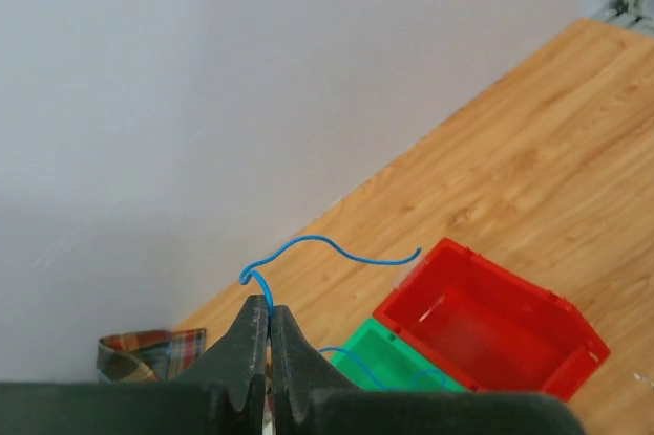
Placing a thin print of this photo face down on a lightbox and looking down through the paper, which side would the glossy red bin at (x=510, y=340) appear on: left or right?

left

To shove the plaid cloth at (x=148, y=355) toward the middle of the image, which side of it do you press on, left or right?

left

